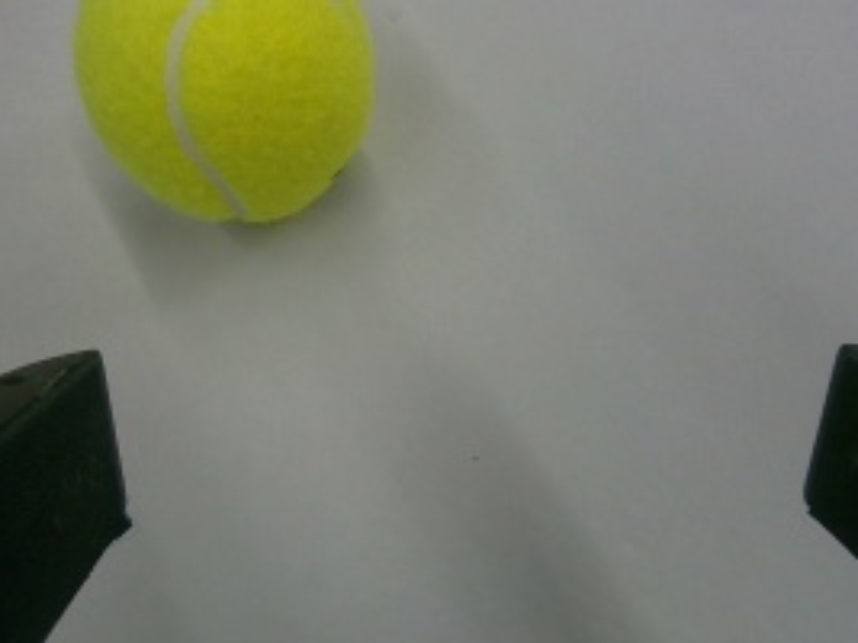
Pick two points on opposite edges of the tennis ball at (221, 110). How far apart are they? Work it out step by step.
Actual size ≈ 5.9 cm
Opposite edges: (88, 110), (367, 110)
Size in the image = 367 - 88 = 279 px
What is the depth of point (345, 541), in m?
0.160
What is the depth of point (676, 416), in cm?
16.9
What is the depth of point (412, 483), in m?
0.164
